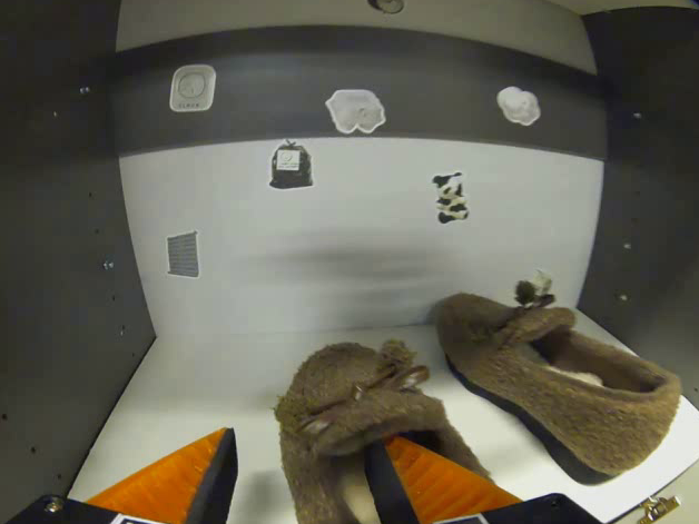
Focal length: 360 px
Which is at less depth: the surface at [439, 511] or the surface at [564, 217]? Answer: the surface at [439, 511]
How far away from the viewer does the surface at [156, 450] sit? Answer: 182 millimetres
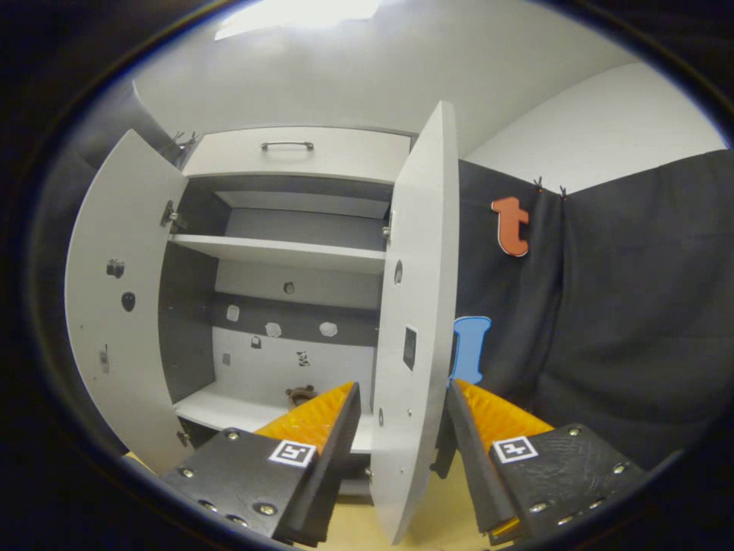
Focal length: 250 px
Which is at less depth: the surface at [311, 435] or the metal handle seen at [287, 144]? Answer: the surface at [311, 435]
How far away from the viewer does the surface at [410, 111] sit? Answer: 1648 millimetres
